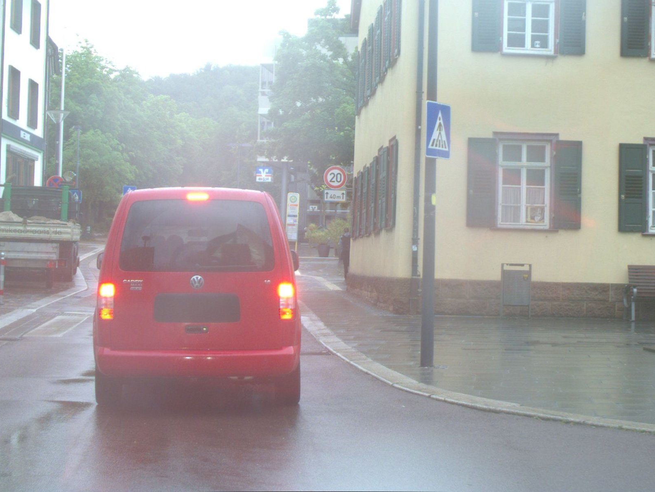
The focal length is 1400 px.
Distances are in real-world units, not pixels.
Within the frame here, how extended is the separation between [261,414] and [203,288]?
3.60 feet

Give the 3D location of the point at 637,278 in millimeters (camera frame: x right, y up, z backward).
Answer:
(5393, -560, -24458)

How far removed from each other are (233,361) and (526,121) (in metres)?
14.5

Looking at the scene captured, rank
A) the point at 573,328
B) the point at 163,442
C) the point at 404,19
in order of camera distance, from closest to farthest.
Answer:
1. the point at 163,442
2. the point at 573,328
3. the point at 404,19

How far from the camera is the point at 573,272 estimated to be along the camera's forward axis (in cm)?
2442

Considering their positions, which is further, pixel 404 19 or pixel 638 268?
pixel 404 19

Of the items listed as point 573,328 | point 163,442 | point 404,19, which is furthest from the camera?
point 404,19

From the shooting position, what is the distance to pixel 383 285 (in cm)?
2856

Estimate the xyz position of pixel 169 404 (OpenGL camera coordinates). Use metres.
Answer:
(-1.28, -1.27, -11.35)

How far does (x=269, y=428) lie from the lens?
11006mm

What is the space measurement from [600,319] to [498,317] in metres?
1.78

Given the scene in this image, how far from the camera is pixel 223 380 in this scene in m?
11.0

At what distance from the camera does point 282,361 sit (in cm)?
1108

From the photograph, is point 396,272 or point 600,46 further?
point 396,272

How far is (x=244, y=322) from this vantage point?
438 inches

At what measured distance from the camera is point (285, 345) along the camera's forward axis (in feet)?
36.6

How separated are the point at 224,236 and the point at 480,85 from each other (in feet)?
46.3

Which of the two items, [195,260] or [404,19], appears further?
[404,19]

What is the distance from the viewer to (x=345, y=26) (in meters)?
42.3

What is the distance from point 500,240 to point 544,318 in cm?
154

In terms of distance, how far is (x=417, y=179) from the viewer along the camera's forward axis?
2438cm

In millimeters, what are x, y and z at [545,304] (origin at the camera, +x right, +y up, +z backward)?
(3762, -997, -24296)

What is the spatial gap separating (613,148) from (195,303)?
15.0 meters
